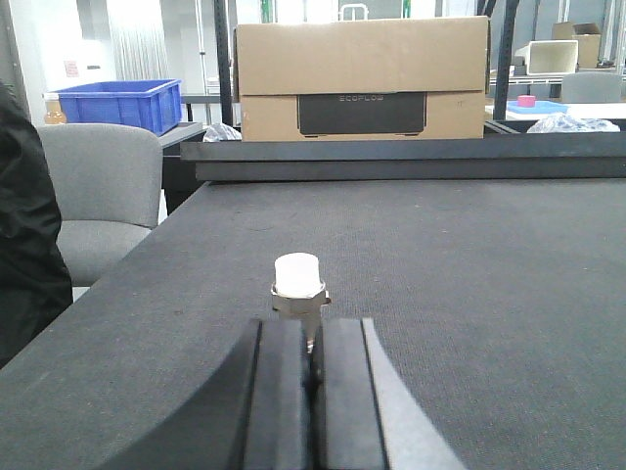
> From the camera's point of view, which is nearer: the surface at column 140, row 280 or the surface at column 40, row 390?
The surface at column 40, row 390
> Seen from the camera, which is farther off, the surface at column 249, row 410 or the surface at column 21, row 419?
The surface at column 21, row 419
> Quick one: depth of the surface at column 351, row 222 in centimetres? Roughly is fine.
70 centimetres
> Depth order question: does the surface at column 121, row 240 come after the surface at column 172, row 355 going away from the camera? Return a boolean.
True
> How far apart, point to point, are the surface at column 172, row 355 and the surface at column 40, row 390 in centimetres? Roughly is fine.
10 centimetres
